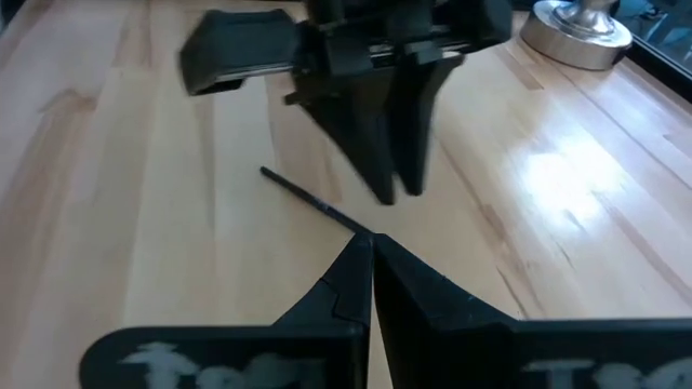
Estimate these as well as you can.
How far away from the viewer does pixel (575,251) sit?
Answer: 24.7 centimetres
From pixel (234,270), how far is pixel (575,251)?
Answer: 23.3 centimetres
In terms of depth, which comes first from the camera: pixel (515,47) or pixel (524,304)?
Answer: pixel (524,304)
